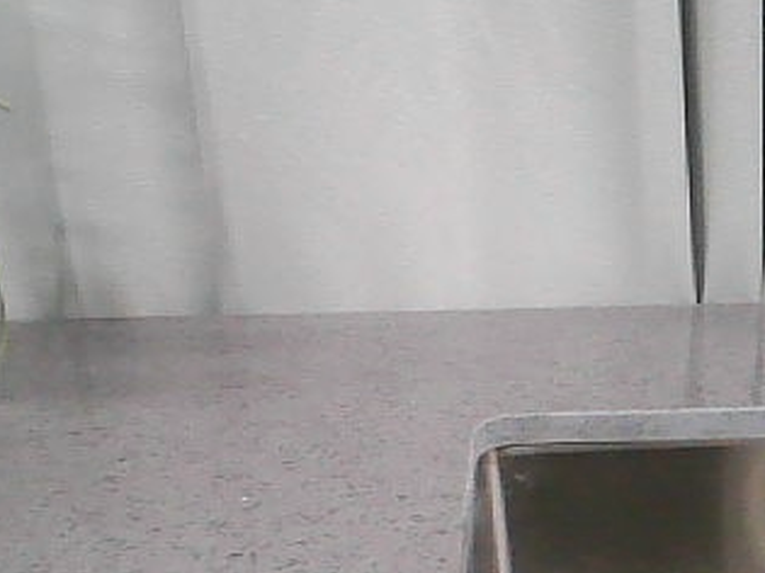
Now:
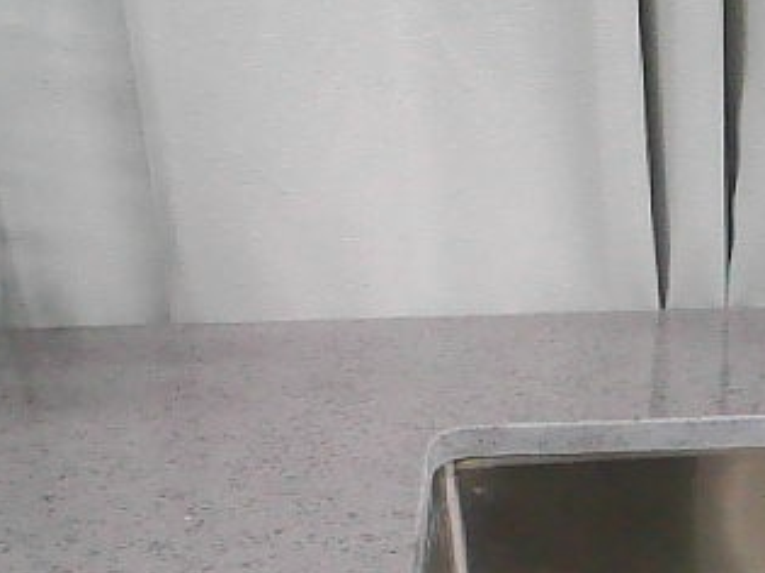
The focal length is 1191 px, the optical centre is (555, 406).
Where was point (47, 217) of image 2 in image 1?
[104, 210]
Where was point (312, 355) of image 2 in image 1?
[359, 346]
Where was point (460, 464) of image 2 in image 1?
[502, 452]
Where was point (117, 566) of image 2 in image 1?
[180, 543]
